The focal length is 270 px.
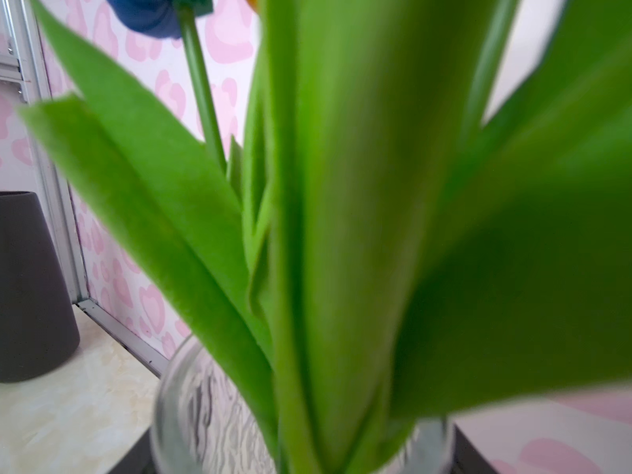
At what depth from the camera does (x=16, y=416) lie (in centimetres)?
26.4

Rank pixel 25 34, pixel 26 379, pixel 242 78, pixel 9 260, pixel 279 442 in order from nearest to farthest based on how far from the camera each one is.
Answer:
pixel 279 442 < pixel 242 78 < pixel 9 260 < pixel 26 379 < pixel 25 34

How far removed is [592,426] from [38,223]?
0.519 meters

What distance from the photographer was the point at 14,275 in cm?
28.5

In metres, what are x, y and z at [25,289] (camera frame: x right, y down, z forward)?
(-0.349, 0.059, 0.294)

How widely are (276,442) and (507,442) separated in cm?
16.9

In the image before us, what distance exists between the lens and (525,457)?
16.0 centimetres

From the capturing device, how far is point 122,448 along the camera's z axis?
0.244 meters

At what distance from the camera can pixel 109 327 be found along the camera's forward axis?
43.2 cm

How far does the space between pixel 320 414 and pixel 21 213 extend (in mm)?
421

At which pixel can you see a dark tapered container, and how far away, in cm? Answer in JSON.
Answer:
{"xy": [11, 287], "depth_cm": 28.5}

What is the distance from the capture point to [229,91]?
0.230 meters

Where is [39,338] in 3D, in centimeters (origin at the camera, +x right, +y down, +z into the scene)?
(-34.8, 11.9, 30.8)

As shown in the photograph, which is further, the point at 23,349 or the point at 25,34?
the point at 25,34

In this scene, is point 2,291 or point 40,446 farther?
point 2,291

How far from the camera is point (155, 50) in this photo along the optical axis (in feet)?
0.903

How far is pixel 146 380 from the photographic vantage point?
32.2cm

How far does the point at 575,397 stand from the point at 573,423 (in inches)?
0.56
